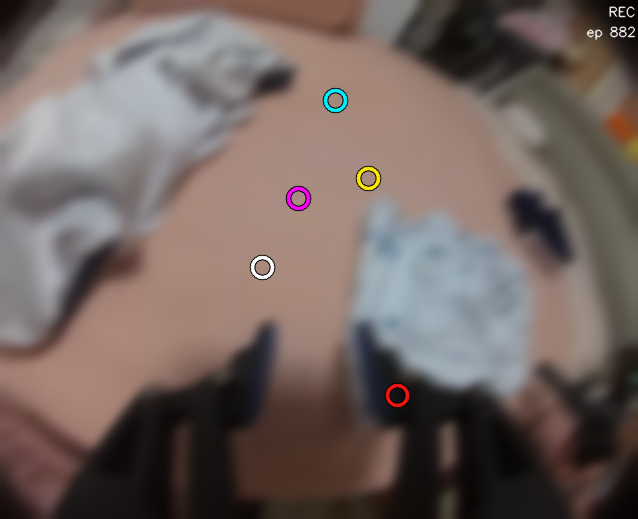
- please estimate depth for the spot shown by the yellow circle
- Estimated at 233 millimeters.
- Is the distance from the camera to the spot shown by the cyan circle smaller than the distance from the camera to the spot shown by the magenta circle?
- no
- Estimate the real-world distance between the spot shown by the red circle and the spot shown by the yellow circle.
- Just about 210 millimeters.
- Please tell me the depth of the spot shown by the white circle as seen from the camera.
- 158 millimeters.
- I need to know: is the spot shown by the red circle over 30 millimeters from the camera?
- yes
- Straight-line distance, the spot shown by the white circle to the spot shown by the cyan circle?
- Somewhere around 271 millimeters.
